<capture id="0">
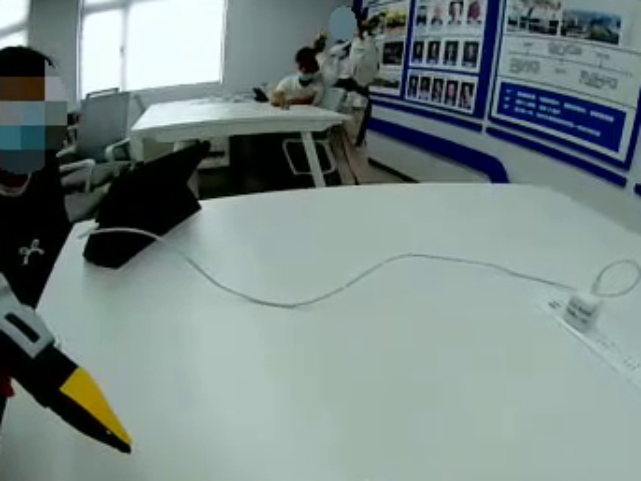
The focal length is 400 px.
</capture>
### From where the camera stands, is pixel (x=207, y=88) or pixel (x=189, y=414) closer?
Pixel (x=189, y=414).

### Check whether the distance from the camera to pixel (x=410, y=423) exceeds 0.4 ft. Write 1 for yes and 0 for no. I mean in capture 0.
1

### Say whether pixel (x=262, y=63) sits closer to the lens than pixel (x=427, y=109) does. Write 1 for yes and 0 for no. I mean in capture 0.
0

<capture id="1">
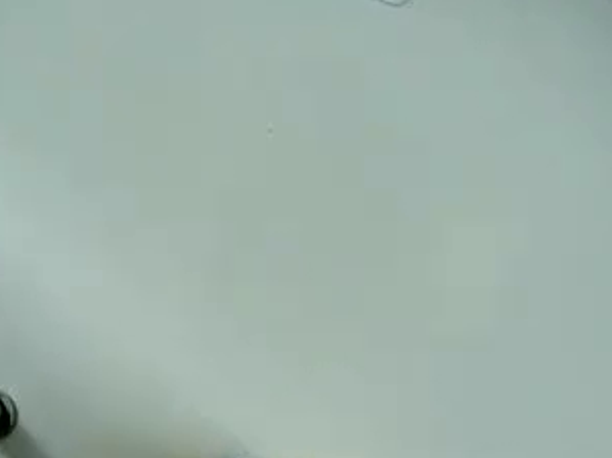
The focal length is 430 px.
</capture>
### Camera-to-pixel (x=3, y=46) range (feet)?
0.7 ft.

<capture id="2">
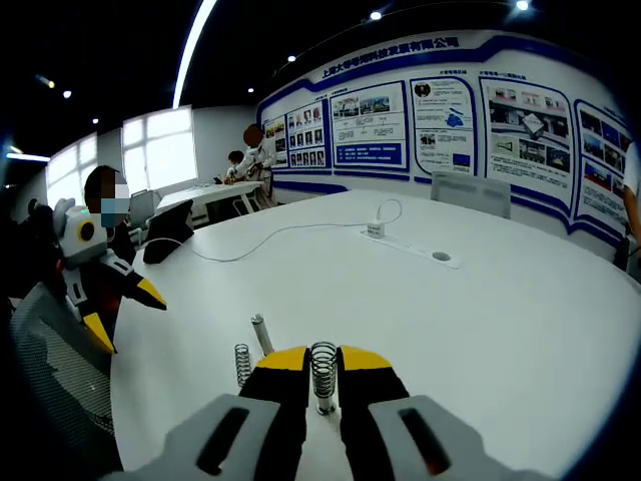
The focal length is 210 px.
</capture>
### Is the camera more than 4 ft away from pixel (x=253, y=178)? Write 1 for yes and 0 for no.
1

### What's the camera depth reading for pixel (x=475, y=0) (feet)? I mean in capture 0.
8.1 ft.

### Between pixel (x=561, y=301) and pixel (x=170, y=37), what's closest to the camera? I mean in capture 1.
Pixel (x=561, y=301).

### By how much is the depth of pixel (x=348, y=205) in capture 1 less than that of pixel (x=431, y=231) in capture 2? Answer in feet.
1.1 ft.

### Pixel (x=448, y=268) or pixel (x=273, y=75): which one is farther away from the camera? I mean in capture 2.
Pixel (x=273, y=75).

